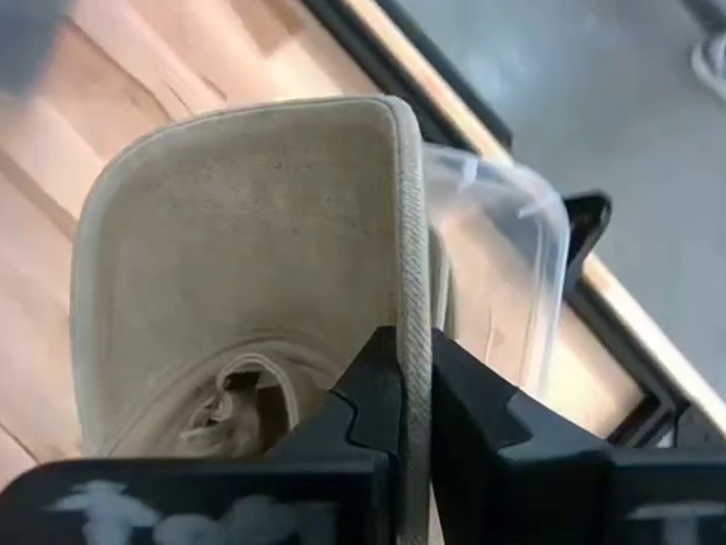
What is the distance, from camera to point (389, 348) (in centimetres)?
9.2

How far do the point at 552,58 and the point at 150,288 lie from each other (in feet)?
4.672

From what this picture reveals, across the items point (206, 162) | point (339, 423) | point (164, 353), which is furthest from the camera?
point (164, 353)

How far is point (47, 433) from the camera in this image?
13.55 inches

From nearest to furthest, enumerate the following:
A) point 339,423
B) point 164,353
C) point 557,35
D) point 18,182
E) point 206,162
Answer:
point 339,423
point 206,162
point 164,353
point 18,182
point 557,35

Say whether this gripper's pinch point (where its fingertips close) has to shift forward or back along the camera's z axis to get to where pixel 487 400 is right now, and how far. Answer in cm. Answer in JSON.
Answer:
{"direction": "back", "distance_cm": 3.8}

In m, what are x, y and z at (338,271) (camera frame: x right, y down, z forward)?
(-0.007, 0.000, 0.142)

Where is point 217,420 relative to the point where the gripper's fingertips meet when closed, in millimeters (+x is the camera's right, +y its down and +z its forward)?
(-58, 28, 47)

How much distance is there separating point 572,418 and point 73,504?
410 mm

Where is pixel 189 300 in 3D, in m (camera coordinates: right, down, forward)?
(-0.058, 0.009, 0.166)

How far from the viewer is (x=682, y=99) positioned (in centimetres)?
137.0

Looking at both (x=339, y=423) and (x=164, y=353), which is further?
(x=164, y=353)

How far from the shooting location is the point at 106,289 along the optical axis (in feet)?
0.557

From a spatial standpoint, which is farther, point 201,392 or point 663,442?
point 663,442

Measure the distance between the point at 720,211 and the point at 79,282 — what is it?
1674mm

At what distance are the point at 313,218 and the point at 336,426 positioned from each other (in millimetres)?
87

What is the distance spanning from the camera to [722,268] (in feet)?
4.563

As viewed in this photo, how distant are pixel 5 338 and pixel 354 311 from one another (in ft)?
1.050

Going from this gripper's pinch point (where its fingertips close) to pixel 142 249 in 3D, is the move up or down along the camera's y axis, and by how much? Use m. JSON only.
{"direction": "up", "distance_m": 0.026}

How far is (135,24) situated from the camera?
353 mm

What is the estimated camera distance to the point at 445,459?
81mm

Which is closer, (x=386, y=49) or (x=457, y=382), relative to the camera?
(x=457, y=382)

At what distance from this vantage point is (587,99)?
4.380 feet

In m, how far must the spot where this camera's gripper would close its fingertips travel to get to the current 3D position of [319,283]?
0.048

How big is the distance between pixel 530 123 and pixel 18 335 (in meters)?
1.265

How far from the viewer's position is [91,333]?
172 mm

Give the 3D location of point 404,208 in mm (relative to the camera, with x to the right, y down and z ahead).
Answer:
(8, -12, 93)
